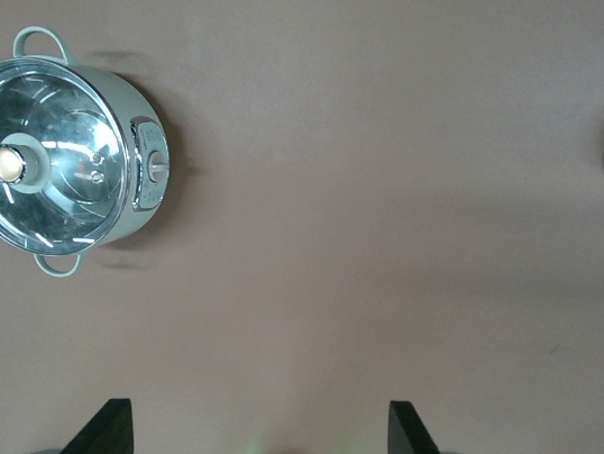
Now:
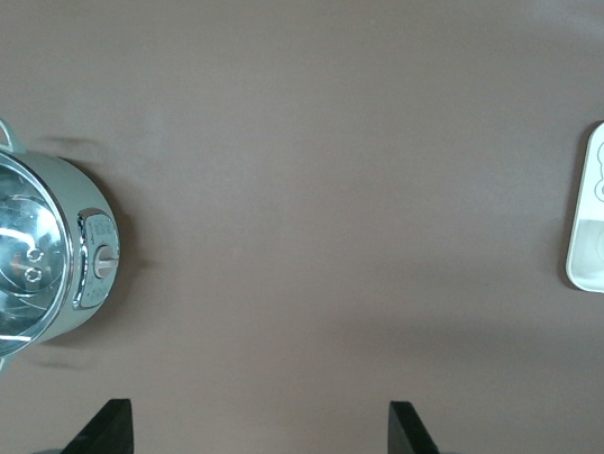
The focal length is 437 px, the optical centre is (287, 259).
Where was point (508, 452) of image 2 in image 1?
[539, 340]
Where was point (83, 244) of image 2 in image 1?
[137, 152]
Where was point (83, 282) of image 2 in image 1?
[140, 187]
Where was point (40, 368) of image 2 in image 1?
[109, 269]
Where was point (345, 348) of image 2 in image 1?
[382, 245]
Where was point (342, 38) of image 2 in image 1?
out of view
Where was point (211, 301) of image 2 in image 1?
[255, 204]
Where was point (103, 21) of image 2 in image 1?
out of view
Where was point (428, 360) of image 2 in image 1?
[463, 254]
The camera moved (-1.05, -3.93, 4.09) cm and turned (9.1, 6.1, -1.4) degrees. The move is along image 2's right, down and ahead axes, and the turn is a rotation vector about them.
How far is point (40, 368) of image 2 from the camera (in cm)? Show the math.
Match in image 1: (109, 269)
Lens distortion: small
Without the rotation = (109, 269) rotated by (-9.1, -6.1, 1.4) degrees = (47, 336)
Parallax in y = 336 − 368 = -32 px
Pixels from centre = 336 − 259 = 77 px
Depth = (focal length × move down − pixels from centre × move ahead) ÷ parallax = (437 × (-3.93) − 77 × 4.09) ÷ (-32) = (-1717.41 − 314.93) ÷ (-32) = -2032.34 ÷ (-32) = 63.5 cm
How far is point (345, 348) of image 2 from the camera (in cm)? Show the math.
Match in image 1: (382, 245)
Lens distortion: small
Without the rotation = (382, 245) rotated by (-9.1, -6.1, 1.4) degrees = (334, 316)
Parallax in y = 316 − 348 = -32 px
Pixels from centre = 316 − 259 = 57 px
Depth = (focal length × move down − pixels from centre × move ahead) ÷ parallax = (437 × (-3.93) − 57 × 4.09) ÷ (-32) = (-1717.41 − 233.13) ÷ (-32) = -1950.54 ÷ (-32) = 61.0 cm
